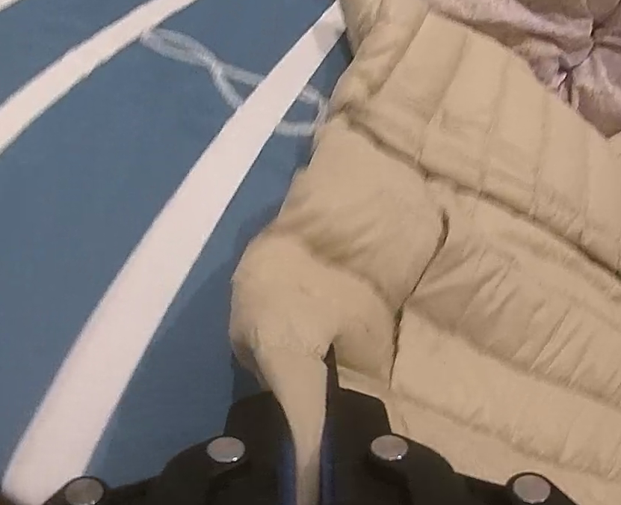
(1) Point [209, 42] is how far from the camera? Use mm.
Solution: 325
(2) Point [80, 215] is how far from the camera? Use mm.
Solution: 209
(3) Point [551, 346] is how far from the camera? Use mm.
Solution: 212
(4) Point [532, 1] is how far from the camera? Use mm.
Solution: 433
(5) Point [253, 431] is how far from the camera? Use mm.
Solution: 87
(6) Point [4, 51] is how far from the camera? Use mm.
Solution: 250
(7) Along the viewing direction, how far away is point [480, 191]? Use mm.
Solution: 280
